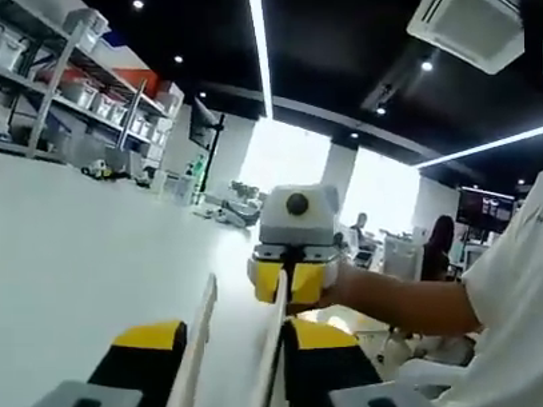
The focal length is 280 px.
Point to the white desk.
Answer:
(0, 303)

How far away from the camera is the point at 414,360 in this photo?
1.409ft

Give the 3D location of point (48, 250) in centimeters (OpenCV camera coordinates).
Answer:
(-26.3, 5.9, 25.6)

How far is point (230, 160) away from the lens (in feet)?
18.964

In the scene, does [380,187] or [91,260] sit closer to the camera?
[91,260]

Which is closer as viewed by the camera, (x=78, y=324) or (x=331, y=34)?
(x=78, y=324)

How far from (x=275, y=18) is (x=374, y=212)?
432.7cm

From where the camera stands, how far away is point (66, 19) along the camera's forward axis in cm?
184.6

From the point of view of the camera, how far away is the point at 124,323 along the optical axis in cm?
19.8

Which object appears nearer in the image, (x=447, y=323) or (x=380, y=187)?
(x=447, y=323)

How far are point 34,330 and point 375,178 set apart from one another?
6.283 metres

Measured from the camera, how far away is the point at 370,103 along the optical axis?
442.3 centimetres

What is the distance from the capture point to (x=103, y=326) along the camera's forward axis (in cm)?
17.9

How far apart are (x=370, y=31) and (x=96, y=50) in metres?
2.988

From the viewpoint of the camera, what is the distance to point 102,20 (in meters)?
2.024

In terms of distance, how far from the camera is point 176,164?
547.0 cm

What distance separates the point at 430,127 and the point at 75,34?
529.7cm

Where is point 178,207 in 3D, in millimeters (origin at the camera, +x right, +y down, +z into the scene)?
(-393, 18, 1142)
